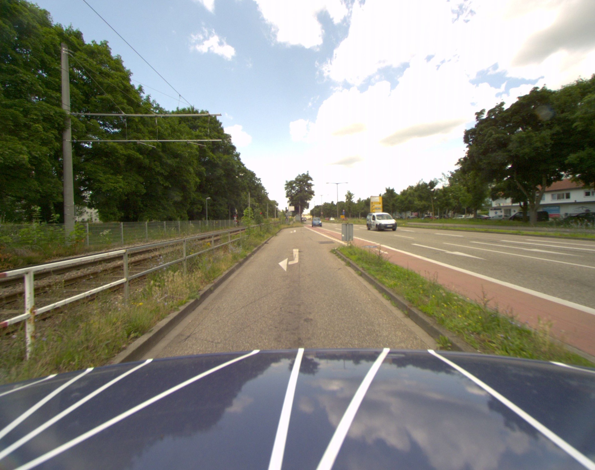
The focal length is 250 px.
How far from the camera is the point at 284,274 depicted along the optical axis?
763cm

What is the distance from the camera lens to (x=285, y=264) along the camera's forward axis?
922 centimetres

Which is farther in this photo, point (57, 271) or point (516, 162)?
point (516, 162)

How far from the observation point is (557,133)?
21.0 metres

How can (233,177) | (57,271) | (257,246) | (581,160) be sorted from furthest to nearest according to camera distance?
(233,177)
(581,160)
(257,246)
(57,271)

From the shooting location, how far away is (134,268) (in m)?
8.83

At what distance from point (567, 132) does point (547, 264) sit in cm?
2326

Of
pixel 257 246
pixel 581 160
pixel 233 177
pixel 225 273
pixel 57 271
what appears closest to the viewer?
pixel 225 273

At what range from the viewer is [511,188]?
93.4ft

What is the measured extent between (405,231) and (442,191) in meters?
28.3

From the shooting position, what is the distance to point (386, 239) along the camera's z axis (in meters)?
15.6

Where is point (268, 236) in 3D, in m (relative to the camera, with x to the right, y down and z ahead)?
(-2.22, 0.07, 19.62)

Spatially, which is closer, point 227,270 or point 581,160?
point 227,270

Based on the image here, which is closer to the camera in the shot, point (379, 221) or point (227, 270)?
point (227, 270)

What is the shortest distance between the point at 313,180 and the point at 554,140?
45367 mm

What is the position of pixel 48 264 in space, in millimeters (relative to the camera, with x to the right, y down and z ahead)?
(-9755, 1126, 10170)

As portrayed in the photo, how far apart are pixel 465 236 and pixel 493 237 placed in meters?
1.40

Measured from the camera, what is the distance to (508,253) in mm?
9432

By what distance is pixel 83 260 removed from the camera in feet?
33.9

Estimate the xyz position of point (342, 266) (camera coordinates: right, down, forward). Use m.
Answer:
(1.47, 1.02, 8.18)

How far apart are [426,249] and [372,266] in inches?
211

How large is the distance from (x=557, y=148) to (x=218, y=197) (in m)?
43.0

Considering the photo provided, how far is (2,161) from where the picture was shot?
36.2 feet
